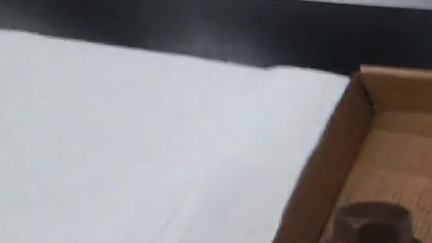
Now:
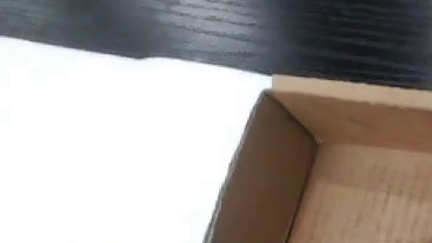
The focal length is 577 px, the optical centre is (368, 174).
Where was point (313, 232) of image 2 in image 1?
[369, 154]
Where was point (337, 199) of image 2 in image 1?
[383, 138]
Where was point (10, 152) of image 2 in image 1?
[177, 117]
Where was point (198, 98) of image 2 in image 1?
[304, 87]
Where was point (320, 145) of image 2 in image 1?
[376, 110]
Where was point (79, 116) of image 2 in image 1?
[226, 97]
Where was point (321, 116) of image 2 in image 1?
[382, 87]
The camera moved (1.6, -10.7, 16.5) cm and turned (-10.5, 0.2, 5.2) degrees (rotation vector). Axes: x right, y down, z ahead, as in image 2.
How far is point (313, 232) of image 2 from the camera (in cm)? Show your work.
Same point in image 1: (369, 154)
Lens distortion: small
Without the rotation = (369, 154) rotated by (10.5, -0.2, -5.2) degrees = (360, 46)
Shift in y = 46 − 232 = -186 px
Pixels from centre = 46 − 174 = -128 px
Depth = (focal length × move down − pixels from centre × move ahead) ÷ shift = (577 × (-10.7) − (-128) × 16.5) ÷ (-186) = (-6173.9 − (-2112)) ÷ (-186) = -4061.9 ÷ (-186) = 21.8 cm
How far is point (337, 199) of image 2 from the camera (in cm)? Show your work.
Same point in image 1: (383, 138)
Lens distortion: small
Without the rotation = (383, 138) rotated by (10.5, -0.2, -5.2) degrees = (373, 28)
Shift in y = 28 − 199 = -171 px
Pixels from centre = 28 − 174 = -146 px
Depth = (focal length × move down − pixels from centre × move ahead) ÷ shift = (577 × (-10.7) − (-146) × 16.5) ÷ (-171) = (-6173.9 − (-2409)) ÷ (-171) = -3764.9 ÷ (-171) = 22.0 cm
